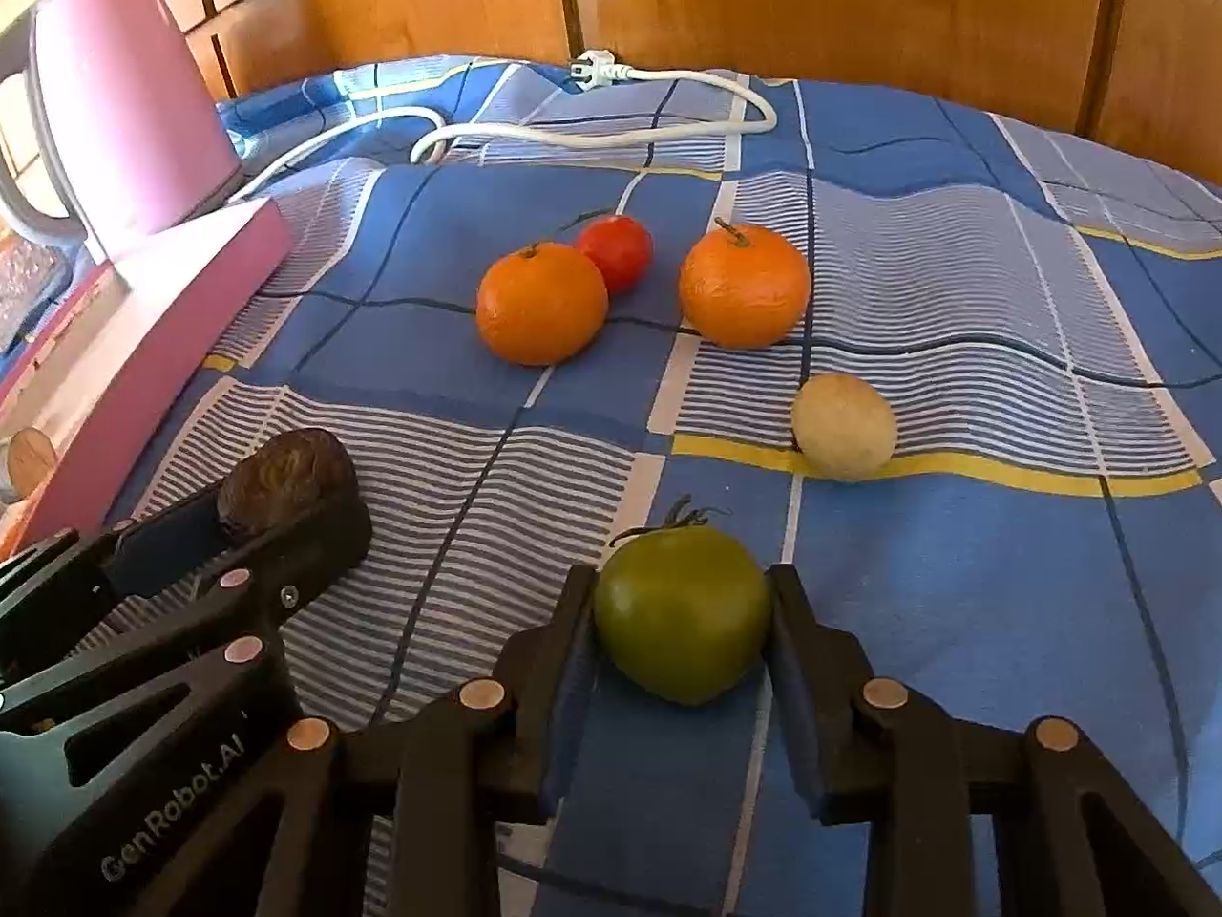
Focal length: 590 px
Q: If the camera had to face away from the pale yellowish fruit at column 843, row 425, which way would it rotate, right or left?
A: left
Q: If a sheet slid horizontally across the camera's lens and covered the red tomato at column 616, row 249 before the pale yellowish fruit at column 843, row 425, which side did it come in from, right or left?
A: left
Q: Cropping in from just one edge, from which edge, top or bottom, would the red tomato at column 616, row 249 survive longer than the green tomato at column 681, row 614?
A: bottom
